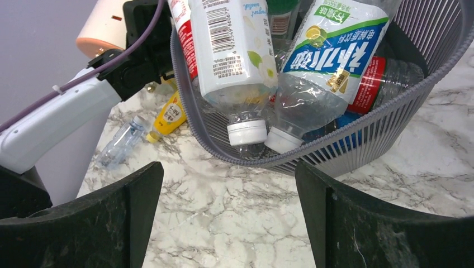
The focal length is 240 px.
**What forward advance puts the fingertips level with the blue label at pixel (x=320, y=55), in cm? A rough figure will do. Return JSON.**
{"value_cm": 8}

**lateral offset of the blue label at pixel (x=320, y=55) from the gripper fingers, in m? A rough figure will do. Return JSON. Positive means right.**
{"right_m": 0.07}

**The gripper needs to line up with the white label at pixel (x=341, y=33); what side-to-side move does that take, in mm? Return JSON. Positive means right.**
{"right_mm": 86}

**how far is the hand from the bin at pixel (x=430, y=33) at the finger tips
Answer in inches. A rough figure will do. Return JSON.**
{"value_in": 9}

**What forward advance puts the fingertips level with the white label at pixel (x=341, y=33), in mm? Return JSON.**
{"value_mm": 94}

